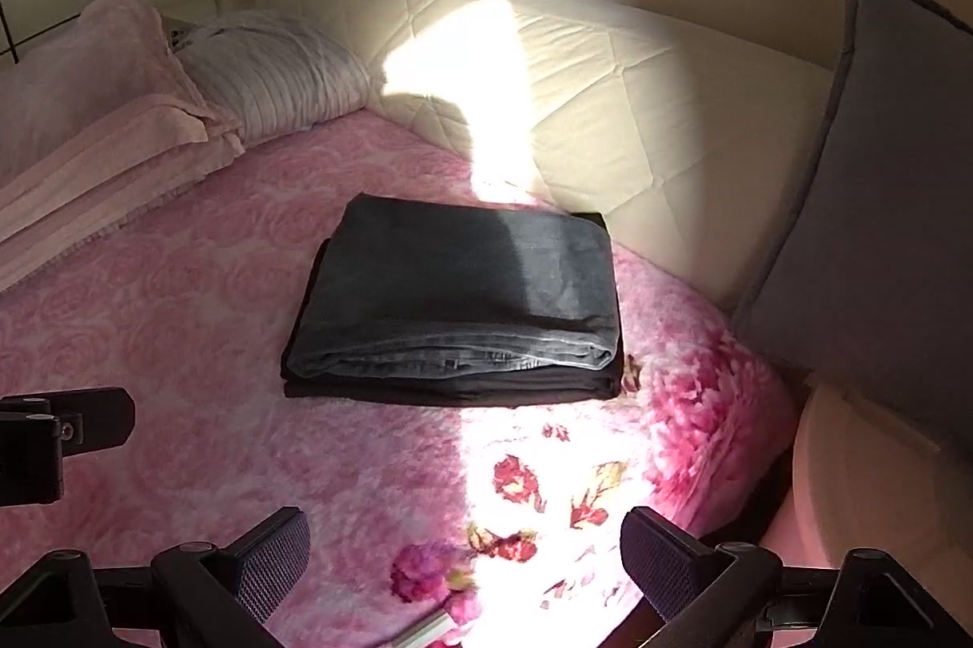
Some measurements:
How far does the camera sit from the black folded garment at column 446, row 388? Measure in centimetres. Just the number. 58.7
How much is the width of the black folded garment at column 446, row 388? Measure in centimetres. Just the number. 34.4
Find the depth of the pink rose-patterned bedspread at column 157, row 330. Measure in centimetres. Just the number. 73.3
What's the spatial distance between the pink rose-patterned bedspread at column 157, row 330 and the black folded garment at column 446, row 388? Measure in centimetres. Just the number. 42.0
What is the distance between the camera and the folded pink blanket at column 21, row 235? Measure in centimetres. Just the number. 76.9
